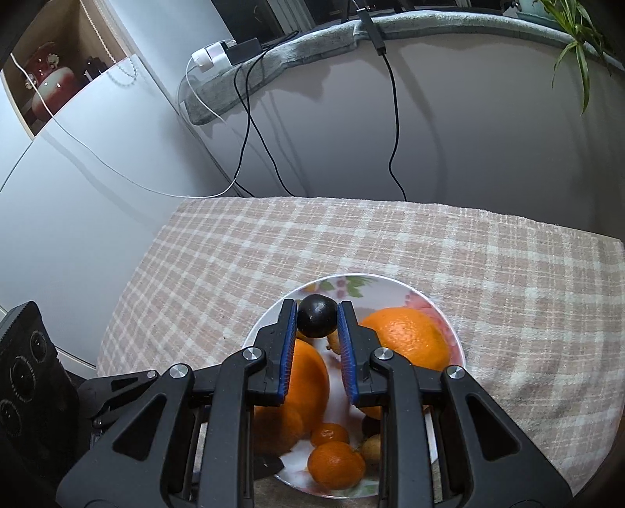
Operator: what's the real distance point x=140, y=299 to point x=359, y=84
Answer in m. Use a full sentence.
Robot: Measured in 3D, the distance from point x=140, y=299 to point x=359, y=84 is 0.512m.
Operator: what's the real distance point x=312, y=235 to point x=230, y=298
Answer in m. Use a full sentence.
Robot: Measured in 3D, the distance from point x=312, y=235 to point x=230, y=298 is 0.125m.
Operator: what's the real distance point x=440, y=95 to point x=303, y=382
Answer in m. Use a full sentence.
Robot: Measured in 3D, the distance from point x=440, y=95 to point x=303, y=382 is 0.356m.
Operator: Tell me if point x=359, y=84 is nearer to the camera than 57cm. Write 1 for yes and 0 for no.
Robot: 1
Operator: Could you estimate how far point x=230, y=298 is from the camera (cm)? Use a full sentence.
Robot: Point x=230, y=298 has a depth from the camera of 27.2cm.
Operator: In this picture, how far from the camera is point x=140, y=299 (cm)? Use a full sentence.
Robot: Along the camera's viewing axis, point x=140, y=299 is 35.2cm out.
